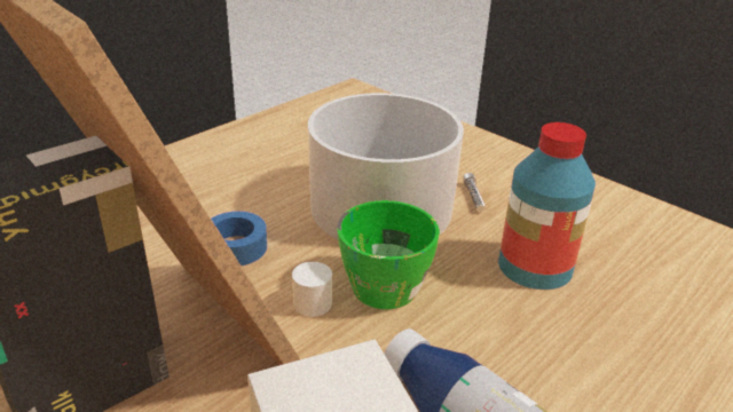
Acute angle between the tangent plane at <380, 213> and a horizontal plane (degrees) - 84°
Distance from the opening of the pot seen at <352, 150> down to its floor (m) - 0.08 metres
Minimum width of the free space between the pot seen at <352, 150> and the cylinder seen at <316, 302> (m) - 0.06 metres
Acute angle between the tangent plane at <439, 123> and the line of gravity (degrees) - 0°
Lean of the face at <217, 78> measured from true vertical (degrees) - 0°
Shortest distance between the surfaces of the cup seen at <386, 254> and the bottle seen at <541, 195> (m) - 0.06 metres
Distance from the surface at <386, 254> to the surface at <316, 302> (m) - 0.08 metres
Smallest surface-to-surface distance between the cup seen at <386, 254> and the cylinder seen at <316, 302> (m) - 0.01 metres
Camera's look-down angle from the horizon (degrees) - 33°
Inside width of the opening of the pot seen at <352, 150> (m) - 0.12 metres
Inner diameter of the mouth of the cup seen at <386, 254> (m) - 0.07 metres
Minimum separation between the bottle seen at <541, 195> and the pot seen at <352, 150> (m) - 0.05 metres
